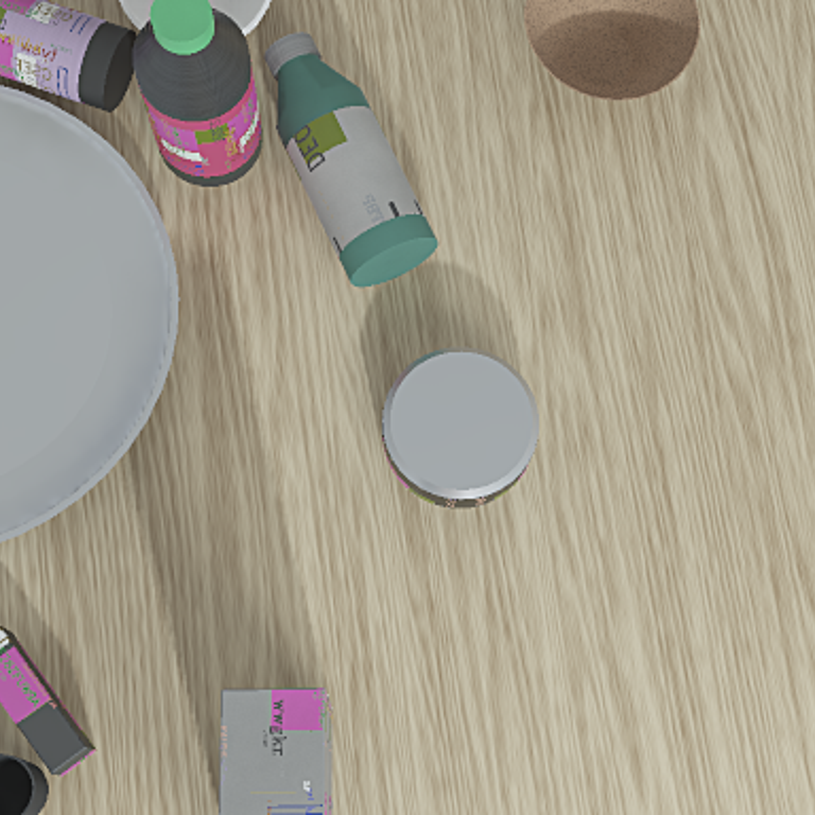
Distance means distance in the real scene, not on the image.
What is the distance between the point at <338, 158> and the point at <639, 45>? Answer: 0.207 m
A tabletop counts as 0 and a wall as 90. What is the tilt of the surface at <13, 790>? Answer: 0°
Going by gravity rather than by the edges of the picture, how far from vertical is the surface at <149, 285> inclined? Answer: 69°
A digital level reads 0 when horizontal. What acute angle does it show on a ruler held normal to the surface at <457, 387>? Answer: 90°
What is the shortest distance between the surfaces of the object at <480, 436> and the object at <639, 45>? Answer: 0.157 m
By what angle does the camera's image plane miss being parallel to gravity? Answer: 75°
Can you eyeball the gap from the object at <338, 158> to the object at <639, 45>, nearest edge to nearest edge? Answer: 0.097 m
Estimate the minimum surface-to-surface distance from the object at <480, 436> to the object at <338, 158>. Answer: 0.056 m
